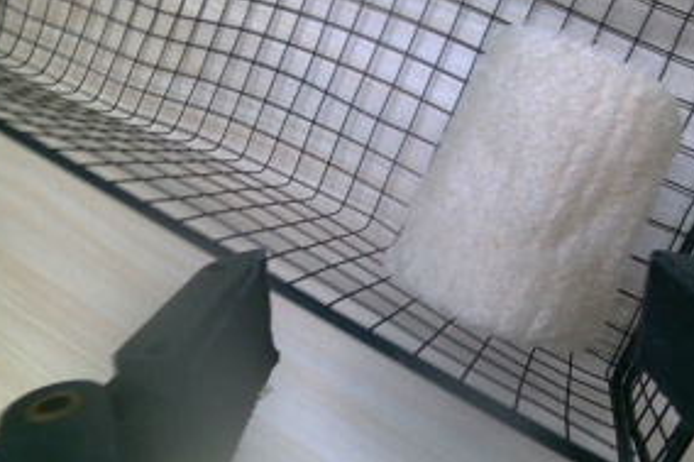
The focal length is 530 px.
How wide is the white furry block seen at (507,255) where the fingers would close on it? 2.2 in
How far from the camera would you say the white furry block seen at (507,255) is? 5.2 in
